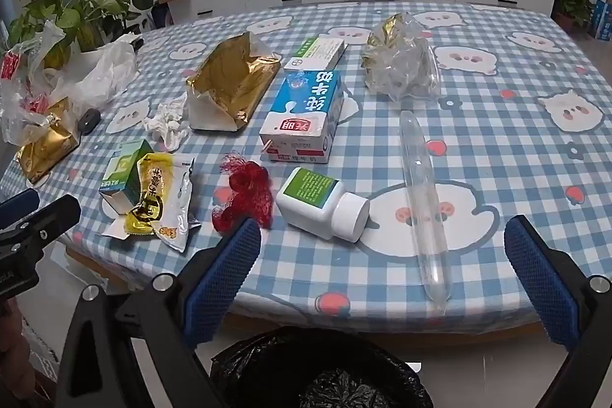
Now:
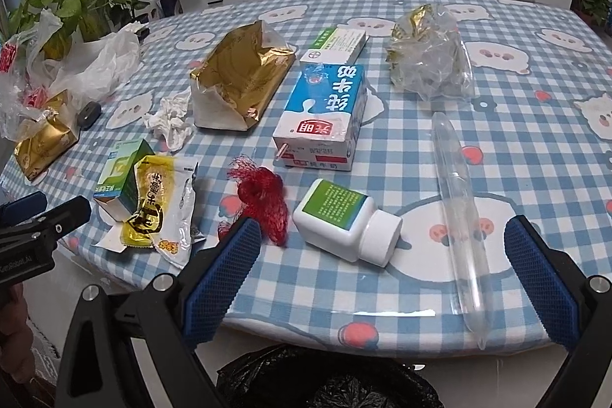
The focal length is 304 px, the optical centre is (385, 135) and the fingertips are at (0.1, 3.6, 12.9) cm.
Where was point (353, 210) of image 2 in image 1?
[326, 192]
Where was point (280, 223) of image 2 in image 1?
[265, 208]
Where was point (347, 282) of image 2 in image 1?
[323, 257]
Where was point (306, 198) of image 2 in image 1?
[287, 183]
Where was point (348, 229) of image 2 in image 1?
[321, 207]
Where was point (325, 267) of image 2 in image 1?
[304, 245]
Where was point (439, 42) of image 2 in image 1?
[406, 48]
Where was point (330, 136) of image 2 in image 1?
[309, 132]
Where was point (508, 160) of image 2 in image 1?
[470, 152]
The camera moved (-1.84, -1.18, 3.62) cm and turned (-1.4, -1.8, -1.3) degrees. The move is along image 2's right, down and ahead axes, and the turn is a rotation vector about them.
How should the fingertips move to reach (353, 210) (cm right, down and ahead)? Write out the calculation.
Same point in image 1: (326, 192)
Lens distortion: small
Without the rotation = (326, 192) rotated by (1.4, 1.8, 1.3) degrees = (335, 183)
Disparity in y = 183 - 210 = -27 px
Pixels from centre = 183 - 135 = 48 px
Depth = (focal length × move down - pixels from centre × move ahead) / disparity = (304 × (-1.18) - 48 × 3.62) / (-27) = (-358.72 - 173.76) / (-27) = -532.48 / (-27) = 19.7 cm
Right of the camera = (x - centre x) × depth / focal length = (353 - 385) × 19.7 / 304 = -2.1 cm
Down from the camera = (y - centre y) × depth / focal length = (210 - 135) × 19.7 / 304 = 4.9 cm
Offset = (right, down, depth) - fingertips = (-2.1, 4.9, 19.7) - (0.1, 3.6, 12.9) = (-2.2, 1.3, 6.8) cm
Would closing now pinch that exact spot? no
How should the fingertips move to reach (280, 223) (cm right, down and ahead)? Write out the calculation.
Same point in image 1: (265, 208)
Lens distortion: small
Without the rotation = (265, 208) rotated by (1.4, 1.8, 1.3) degrees = (275, 197)
Disparity in y = 197 - 223 = -26 px
Pixels from centre = 197 - 135 = 62 px
Depth = (focal length × move down - pixels from centre × move ahead) / disparity = (304 × (-1.18) - 62 × 3.62) / (-26) = (-358.72 - 224.44) / (-26) = -583.16 / (-26) = 22.4 cm
Right of the camera ≈ -8.4 cm
Down from the camera ≈ 7.0 cm
Offset = (right, down, depth) - fingertips = (-8.4, 7.0, 22.4) - (0.1, 3.6, 12.9) = (-8.5, 3.4, 9.5) cm
Would closing now pinch that exact spot? no
